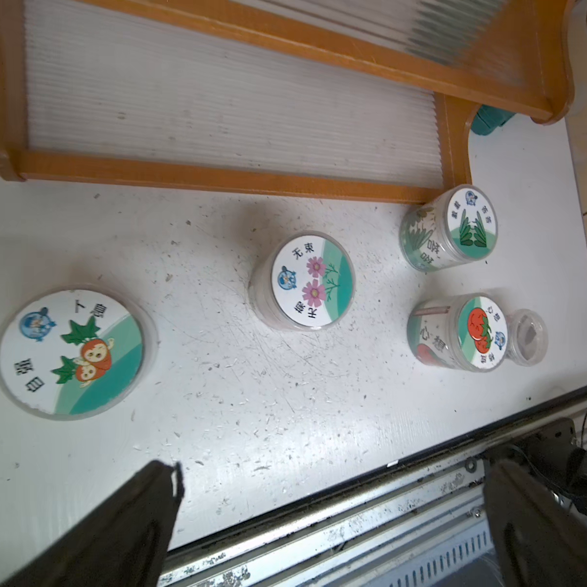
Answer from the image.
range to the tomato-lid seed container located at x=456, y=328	0.34 m
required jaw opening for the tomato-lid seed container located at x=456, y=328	0.08 m
